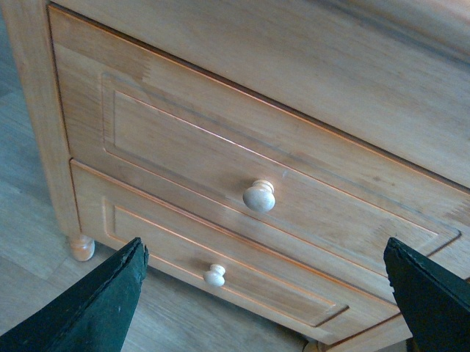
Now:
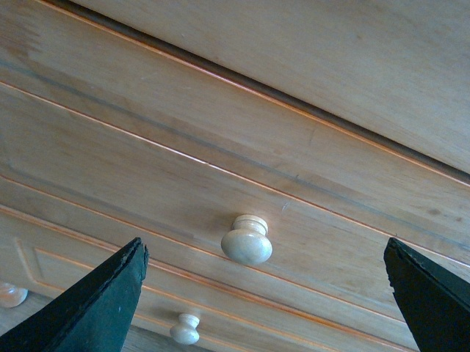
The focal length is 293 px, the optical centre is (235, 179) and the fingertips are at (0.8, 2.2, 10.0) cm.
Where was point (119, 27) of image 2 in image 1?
[193, 66]
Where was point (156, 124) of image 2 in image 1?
[207, 119]
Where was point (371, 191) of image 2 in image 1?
[336, 164]
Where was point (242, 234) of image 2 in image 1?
[256, 189]
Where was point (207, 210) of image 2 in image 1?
[235, 176]
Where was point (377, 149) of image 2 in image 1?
[336, 136]
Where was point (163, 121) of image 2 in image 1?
[212, 117]
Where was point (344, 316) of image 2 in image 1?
[331, 266]
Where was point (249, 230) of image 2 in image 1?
[261, 187]
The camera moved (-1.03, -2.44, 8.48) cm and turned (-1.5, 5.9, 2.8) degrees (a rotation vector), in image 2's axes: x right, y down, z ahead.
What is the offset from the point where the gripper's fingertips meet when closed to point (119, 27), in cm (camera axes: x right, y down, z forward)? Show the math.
Same point in image 1: (193, 66)
Lens distortion: small
Without the rotation = (193, 66) rotated by (1.5, -5.9, -2.8) degrees = (155, 58)
Disparity in x = 155 - 119 = 36 px
Pixels from centre = 155 - 235 = -80 px
Depth = (focal length * move right - pixels from centre * move ahead) / disparity = (293 * (-1.03) - (-80) * 8.48) / 36 = (-301.79 - (-678.4)) / 36 = 376.61 / 36 = 10.5 cm
Right of the camera = (x - centre x) * depth / focal length = (119 - 235) * 10.5 / 293 = -4.2 cm
Down from the camera = (y - centre y) * depth / focal length = (27 - 179) * 10.5 / 293 = -5.4 cm
From the fingertips = (right, down, depth) - fingertips = (-4.2, -5.4, 10.5) - (0.8, 2.2, 10.0) = (-5.0, -7.6, 0.5) cm
Would the fingertips close on that exact spot? no
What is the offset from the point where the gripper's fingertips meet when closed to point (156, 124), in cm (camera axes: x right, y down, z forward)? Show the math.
Same point in image 1: (207, 119)
Lens distortion: small
Without the rotation = (207, 119) rotated by (1.5, -5.9, -2.8) degrees = (173, 112)
Disparity in x = 173 - 156 = 17 px
Pixels from centre = 173 - 235 = -62 px
Depth = (focal length * move right - pixels from centre * move ahead) / disparity = (293 * (-1.03) - (-62) * 8.48) / 17 = (-301.79 - (-525.76)) / 17 = 223.97 / 17 = 13.2 cm
Right of the camera = (x - centre x) * depth / focal length = (156 - 235) * 13.2 / 293 = -3.6 cm
Down from the camera = (y - centre y) * depth / focal length = (124 - 179) * 13.2 / 293 = -2.5 cm
From the fingertips = (right, down, depth) - fingertips = (-3.6, -2.5, 13.2) - (0.8, 2.2, 10.0) = (-4.4, -4.7, 3.2) cm
Would the fingertips close on that exact spot? no
